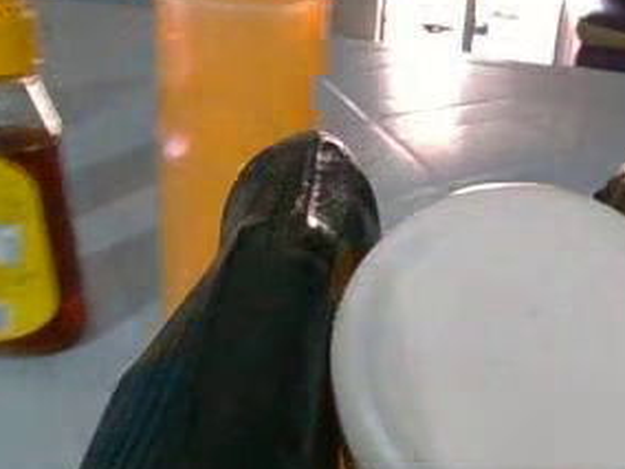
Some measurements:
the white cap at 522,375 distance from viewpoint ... 0.063 meters
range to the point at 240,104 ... 0.247 meters
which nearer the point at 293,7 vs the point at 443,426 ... the point at 443,426
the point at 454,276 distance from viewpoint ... 0.069 meters
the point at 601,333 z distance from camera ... 0.064 meters
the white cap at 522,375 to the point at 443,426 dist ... 0.007 meters
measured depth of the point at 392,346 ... 0.067 meters
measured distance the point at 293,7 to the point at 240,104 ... 0.031 meters
